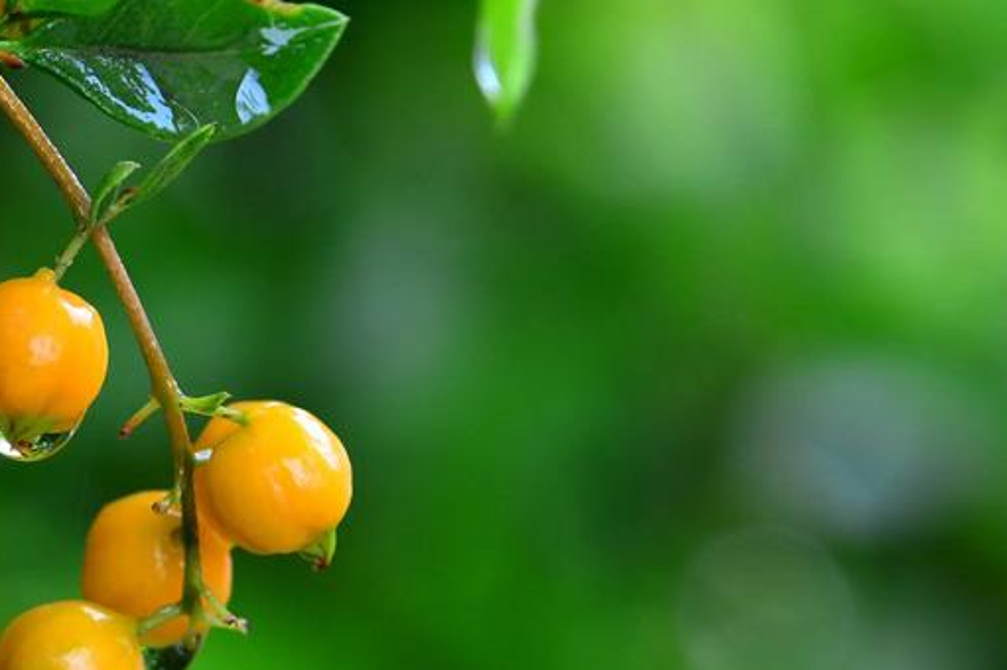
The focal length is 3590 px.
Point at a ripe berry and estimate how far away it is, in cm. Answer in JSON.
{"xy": [30, 363], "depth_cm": 21.1}
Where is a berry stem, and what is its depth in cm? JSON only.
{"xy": [73, 201], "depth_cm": 20.3}
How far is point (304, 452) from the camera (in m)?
0.214
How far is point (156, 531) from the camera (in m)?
0.231
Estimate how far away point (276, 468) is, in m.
0.214
